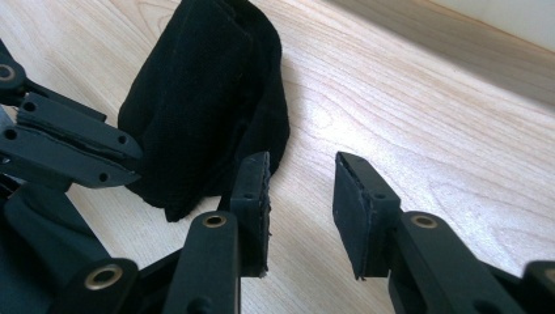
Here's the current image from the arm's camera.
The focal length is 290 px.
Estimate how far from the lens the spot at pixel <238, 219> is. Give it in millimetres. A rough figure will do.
roughly 66 millimetres
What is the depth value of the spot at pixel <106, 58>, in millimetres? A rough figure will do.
roughly 201 millimetres
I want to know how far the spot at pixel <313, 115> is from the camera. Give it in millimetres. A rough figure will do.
roughly 146 millimetres
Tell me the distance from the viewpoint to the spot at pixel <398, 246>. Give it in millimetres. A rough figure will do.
roughly 65 millimetres
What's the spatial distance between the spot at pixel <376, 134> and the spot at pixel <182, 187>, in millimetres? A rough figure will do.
roughly 99 millimetres
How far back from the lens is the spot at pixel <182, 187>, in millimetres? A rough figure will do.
roughly 144 millimetres
